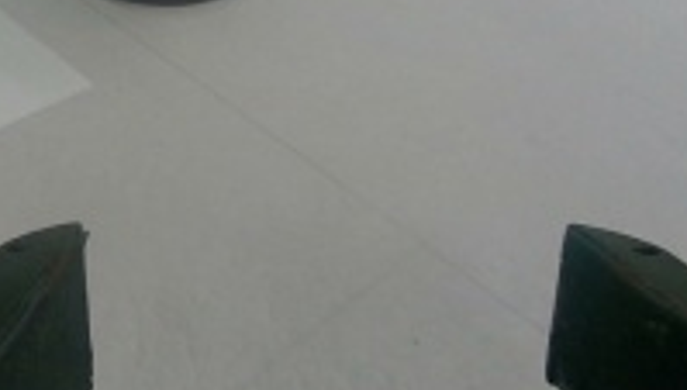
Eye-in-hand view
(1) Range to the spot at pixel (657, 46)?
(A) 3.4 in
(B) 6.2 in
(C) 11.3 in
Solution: C
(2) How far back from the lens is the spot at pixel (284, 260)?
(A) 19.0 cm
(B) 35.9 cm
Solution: A
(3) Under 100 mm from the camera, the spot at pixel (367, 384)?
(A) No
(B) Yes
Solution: A
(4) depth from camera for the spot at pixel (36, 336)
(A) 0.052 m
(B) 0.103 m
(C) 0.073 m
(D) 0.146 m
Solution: C
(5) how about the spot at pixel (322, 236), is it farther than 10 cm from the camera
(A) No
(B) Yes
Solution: B
